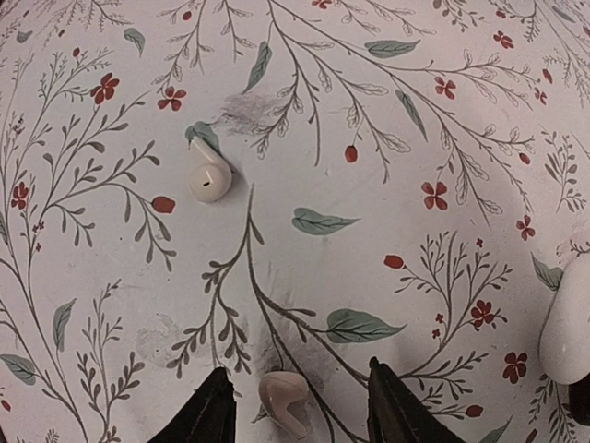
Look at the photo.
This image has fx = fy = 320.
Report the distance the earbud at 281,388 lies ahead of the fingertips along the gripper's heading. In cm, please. Approximately 0.7 centimetres.
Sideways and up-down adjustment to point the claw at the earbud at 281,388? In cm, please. Left by 0.7 centimetres, then down by 1.5 centimetres.
